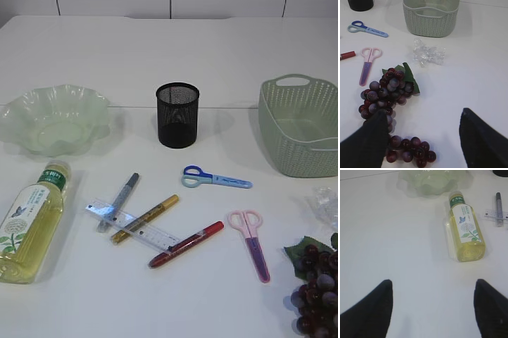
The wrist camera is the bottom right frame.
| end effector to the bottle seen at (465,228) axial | 27.7 cm |
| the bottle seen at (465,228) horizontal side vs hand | right |
